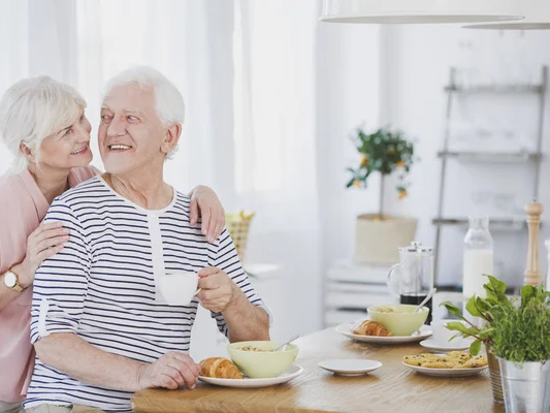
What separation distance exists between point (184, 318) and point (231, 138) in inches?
86.6

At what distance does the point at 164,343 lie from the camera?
2.54m

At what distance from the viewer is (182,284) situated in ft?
7.44

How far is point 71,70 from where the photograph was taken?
346 cm

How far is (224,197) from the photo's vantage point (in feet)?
15.3

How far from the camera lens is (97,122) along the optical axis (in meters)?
3.63

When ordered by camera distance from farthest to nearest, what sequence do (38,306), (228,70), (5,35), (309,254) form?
1. (309,254)
2. (228,70)
3. (5,35)
4. (38,306)

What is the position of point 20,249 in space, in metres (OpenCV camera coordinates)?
(-0.62, 0.10, 2.54)

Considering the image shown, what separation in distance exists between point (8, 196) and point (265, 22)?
2.92 m

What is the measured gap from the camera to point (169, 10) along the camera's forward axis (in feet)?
13.7

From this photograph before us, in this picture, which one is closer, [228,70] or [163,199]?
[163,199]

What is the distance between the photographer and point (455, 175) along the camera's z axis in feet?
20.5

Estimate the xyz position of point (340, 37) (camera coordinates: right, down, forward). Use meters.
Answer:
(0.39, -1.01, 6.21)

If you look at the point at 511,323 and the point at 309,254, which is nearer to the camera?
the point at 511,323

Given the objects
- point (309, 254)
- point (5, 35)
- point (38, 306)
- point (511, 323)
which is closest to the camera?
point (511, 323)

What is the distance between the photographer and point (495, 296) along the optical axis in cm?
211

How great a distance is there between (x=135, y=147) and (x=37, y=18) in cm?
96

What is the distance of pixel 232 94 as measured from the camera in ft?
15.4

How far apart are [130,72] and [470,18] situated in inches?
34.1

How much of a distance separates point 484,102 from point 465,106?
0.11m

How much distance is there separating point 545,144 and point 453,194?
609 mm

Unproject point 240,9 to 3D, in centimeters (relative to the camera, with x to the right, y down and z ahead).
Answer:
(-16, -91, 483)
